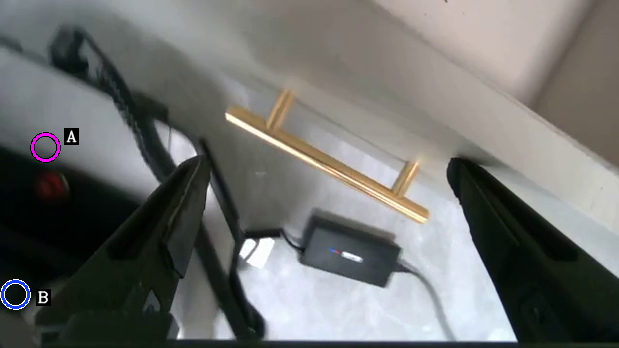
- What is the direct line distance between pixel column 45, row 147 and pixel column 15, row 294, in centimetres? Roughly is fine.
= 19
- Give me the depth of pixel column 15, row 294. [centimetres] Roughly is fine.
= 25
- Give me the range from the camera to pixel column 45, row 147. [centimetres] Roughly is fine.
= 37
